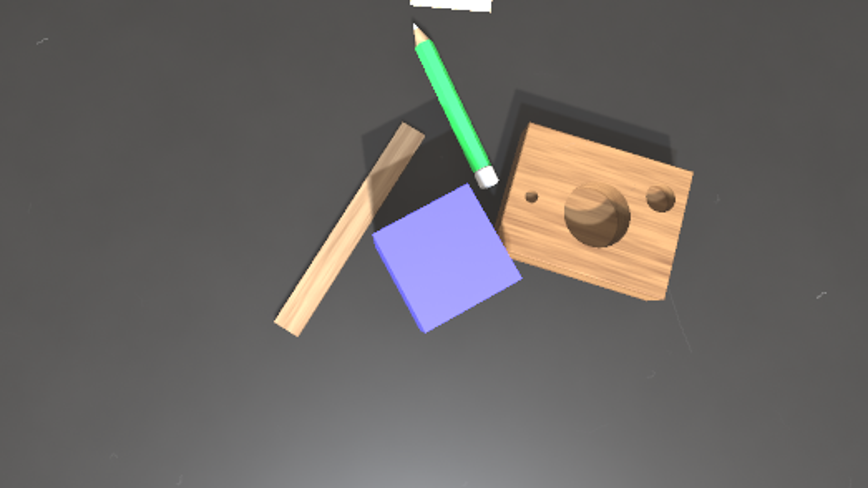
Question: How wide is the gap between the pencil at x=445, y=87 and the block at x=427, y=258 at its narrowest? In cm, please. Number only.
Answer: 1.4

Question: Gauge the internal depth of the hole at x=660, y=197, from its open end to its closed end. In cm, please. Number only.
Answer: 0.9

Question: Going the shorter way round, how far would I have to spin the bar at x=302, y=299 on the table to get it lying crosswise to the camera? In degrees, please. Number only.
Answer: 59

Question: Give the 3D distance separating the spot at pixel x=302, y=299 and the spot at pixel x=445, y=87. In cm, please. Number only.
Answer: 13.1

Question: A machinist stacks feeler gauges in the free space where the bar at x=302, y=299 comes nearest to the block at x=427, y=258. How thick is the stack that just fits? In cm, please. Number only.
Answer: 0.9

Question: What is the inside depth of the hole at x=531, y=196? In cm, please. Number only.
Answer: 0.5

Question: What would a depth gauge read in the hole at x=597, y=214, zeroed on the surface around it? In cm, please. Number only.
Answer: 1.8

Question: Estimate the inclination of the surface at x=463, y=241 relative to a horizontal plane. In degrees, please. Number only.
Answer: 0

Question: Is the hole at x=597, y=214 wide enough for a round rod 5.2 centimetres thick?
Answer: no

